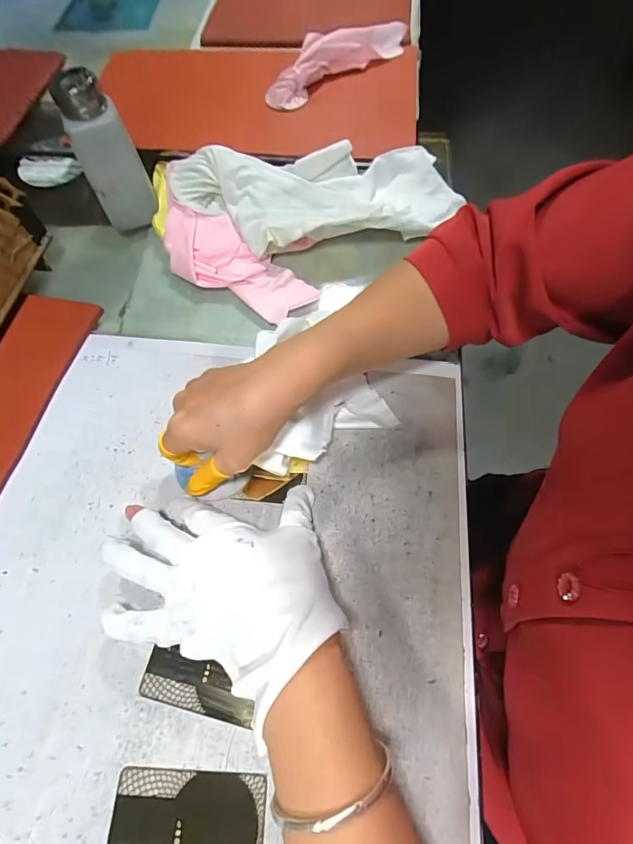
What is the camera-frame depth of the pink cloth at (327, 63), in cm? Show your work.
Opposite edges: (265, 99), (408, 25)
Physical span across the line of sight ≈ 19.0 cm
Span in the image = √((408 − 265)² + (99 − 25)²) = 161 px
Focal length ≈ 410 px
Distance from the camera = focal length × physical span / span in the image = 410 × 19.0 / 161 = 48.4 cm
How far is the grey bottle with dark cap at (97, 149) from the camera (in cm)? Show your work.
Opposite edges: (66, 69), (141, 228)
Physical span across the line of sight ≈ 17.0 cm
Span in the image = √((141 − 66)² + (228 − 69)²) = 176 px
Distance from the camera = focal length × physical span / span in the image = 410 × 17.0 / 176 = 39.6 cm
